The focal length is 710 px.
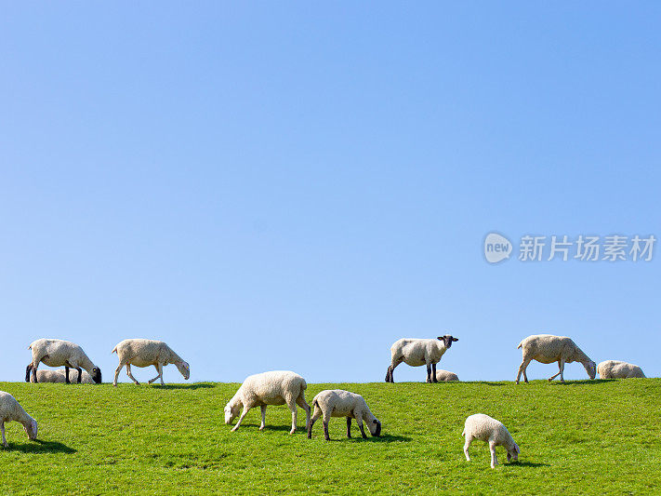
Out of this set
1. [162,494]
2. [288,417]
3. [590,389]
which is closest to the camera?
[162,494]

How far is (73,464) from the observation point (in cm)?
2551

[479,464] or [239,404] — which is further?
[239,404]

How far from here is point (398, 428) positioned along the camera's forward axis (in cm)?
3035

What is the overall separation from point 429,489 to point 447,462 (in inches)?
110

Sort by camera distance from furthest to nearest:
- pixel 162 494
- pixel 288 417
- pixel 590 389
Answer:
pixel 590 389 → pixel 288 417 → pixel 162 494

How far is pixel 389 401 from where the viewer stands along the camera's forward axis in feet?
115

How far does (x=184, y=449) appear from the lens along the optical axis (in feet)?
90.0

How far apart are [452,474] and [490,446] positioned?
5.85 feet

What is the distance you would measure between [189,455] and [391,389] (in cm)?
1420

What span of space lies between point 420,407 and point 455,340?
28.5 feet

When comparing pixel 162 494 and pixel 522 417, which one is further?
pixel 522 417

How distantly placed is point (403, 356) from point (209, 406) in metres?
13.5

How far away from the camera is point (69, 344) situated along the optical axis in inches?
1760

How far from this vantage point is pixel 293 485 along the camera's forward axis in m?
23.1

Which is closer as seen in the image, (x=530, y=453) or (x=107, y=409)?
(x=530, y=453)

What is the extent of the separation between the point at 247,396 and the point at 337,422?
15.3 feet

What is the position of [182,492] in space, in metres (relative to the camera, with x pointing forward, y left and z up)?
(23.03, 4.79, -7.92)

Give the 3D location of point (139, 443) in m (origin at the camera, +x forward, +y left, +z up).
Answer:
(28.18, 7.56, -7.75)

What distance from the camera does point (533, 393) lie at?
37.1m

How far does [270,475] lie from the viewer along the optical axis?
24140mm

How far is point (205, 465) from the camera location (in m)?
25.8

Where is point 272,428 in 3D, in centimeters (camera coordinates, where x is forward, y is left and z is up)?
(3004, 243, -761)
